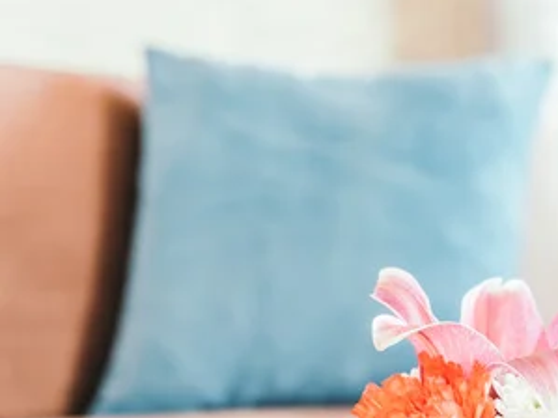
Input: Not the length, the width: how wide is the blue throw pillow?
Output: roughly 0.36 meters
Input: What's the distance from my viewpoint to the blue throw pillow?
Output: roughly 2.33 meters
